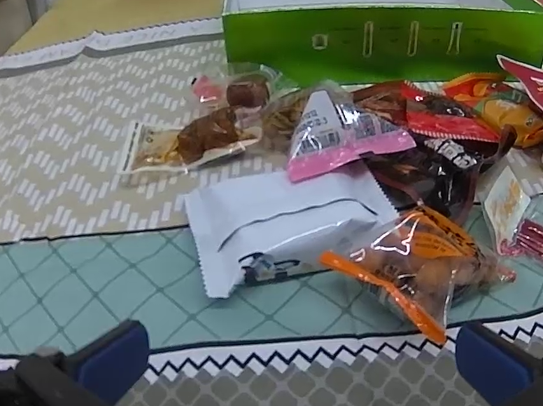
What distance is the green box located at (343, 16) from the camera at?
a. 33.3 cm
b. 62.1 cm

a. 33.3 cm

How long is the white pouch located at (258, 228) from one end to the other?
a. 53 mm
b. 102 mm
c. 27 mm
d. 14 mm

b. 102 mm

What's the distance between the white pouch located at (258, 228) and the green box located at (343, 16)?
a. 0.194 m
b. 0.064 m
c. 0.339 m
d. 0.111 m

a. 0.194 m

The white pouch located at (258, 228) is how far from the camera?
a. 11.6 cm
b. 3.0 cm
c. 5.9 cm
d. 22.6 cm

d. 22.6 cm

